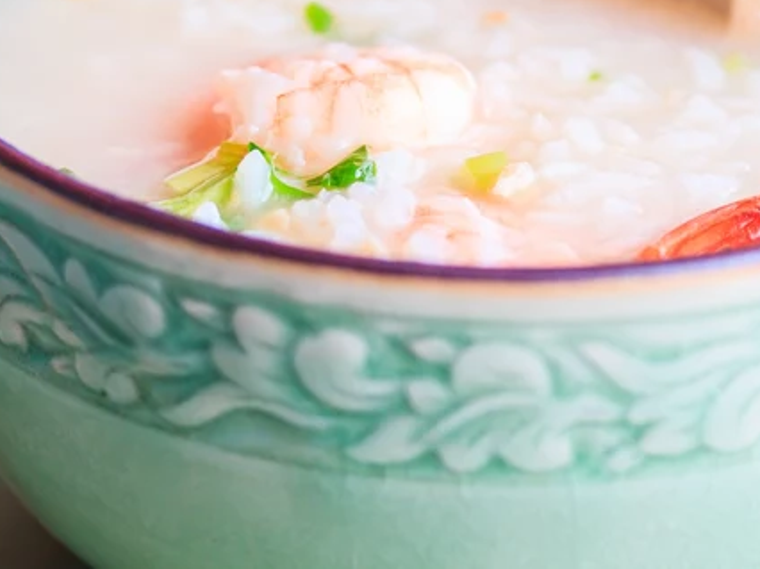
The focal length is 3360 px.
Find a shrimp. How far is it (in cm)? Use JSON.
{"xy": [346, 104], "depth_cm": 35.6}
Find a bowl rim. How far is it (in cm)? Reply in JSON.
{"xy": [295, 255], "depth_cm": 31.7}
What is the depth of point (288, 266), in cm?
31.7
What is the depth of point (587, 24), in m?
0.390
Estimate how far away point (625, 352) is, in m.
0.318
